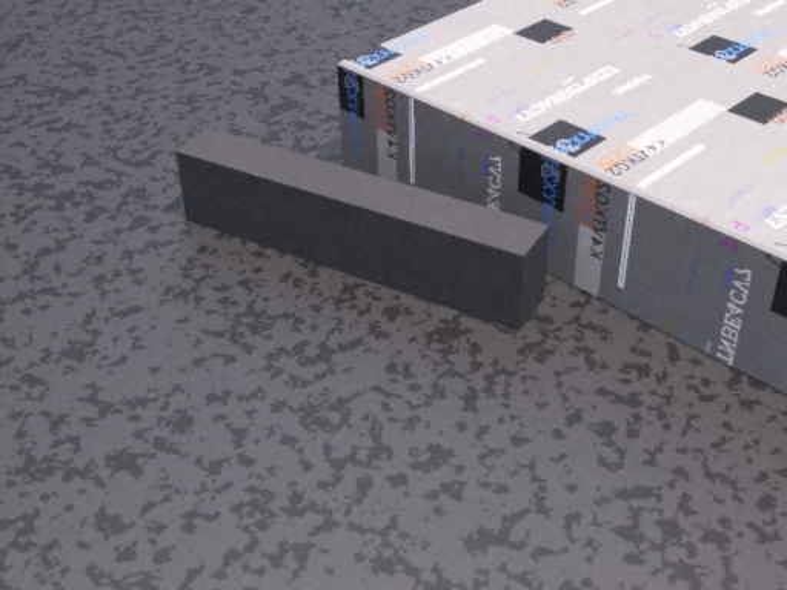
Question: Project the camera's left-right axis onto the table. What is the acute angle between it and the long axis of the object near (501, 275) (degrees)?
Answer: 30

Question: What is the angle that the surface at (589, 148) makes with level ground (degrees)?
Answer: 0

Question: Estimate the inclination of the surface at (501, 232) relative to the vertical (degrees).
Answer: 90

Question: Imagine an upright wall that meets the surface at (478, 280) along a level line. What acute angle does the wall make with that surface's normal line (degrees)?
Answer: 90

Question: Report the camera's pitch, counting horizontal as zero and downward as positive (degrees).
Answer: 37

